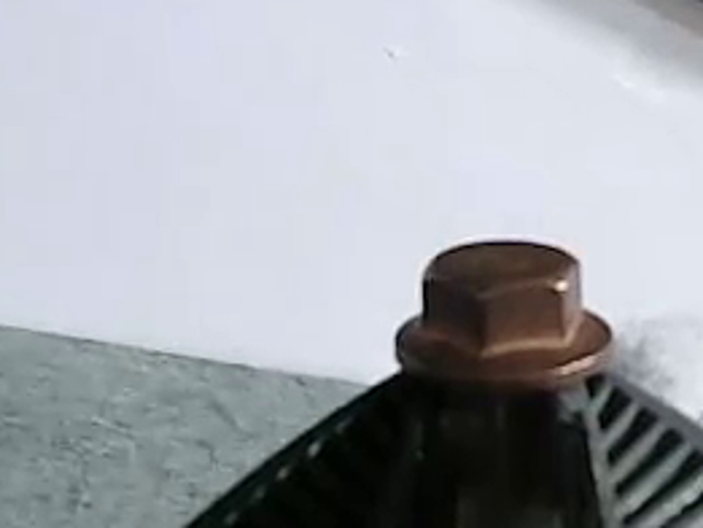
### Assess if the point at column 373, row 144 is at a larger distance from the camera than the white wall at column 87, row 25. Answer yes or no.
Yes

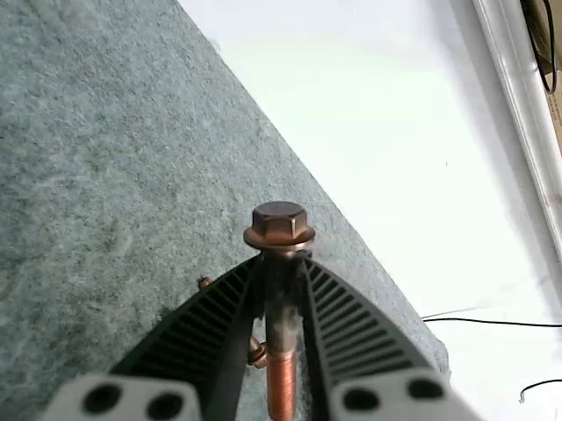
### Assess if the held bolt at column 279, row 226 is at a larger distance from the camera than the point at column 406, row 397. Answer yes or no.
Yes

